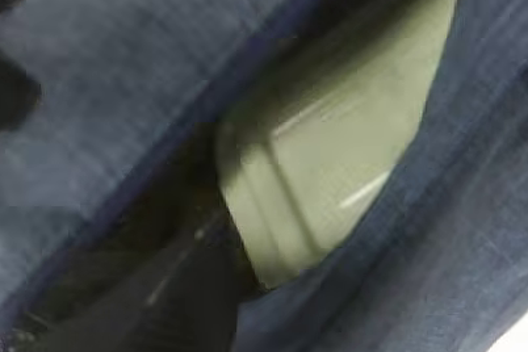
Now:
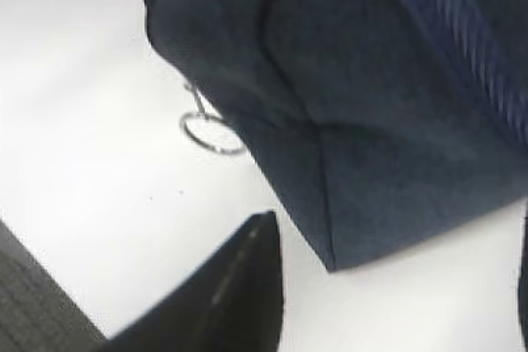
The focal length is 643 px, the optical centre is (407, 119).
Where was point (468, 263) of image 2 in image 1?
out of view
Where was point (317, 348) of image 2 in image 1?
out of view
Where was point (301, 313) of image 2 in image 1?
out of view
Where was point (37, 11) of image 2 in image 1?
out of view
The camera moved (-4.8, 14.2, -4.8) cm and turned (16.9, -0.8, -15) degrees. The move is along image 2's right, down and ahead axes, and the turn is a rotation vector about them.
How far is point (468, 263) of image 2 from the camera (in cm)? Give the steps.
In image 1: out of view, so can't triangulate
Estimated depth ≈ 29.1 cm
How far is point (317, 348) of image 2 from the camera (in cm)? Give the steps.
In image 1: out of view, so can't triangulate
Estimated depth ≈ 27.8 cm
